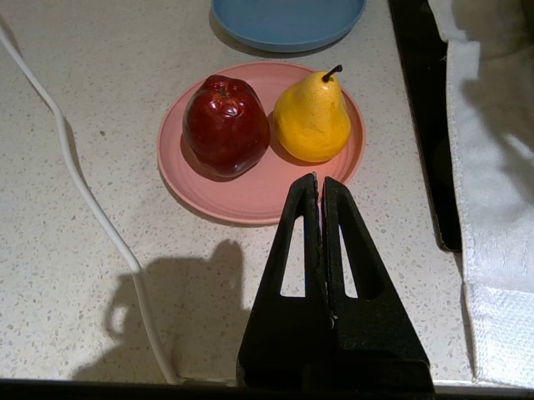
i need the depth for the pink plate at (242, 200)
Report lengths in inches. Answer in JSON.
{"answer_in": 13.0}
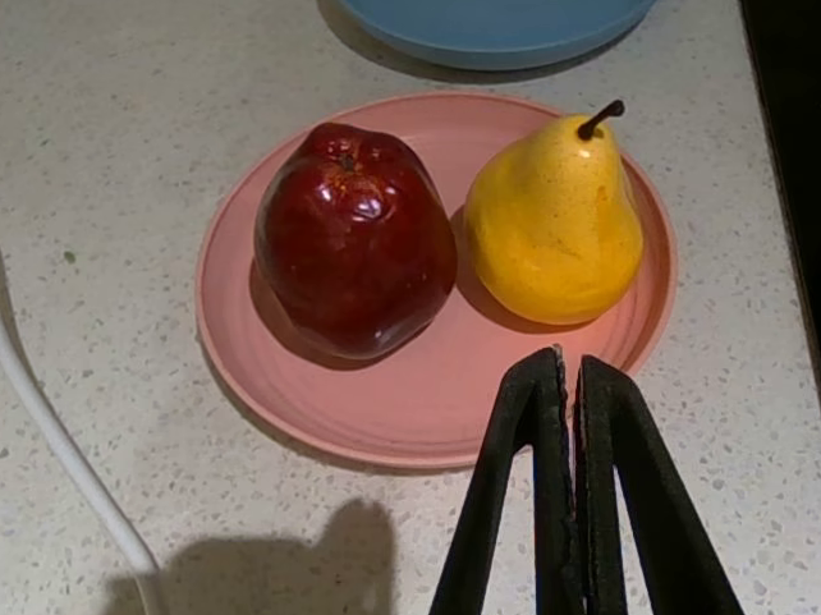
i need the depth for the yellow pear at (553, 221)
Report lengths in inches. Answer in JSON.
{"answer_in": 12.3}
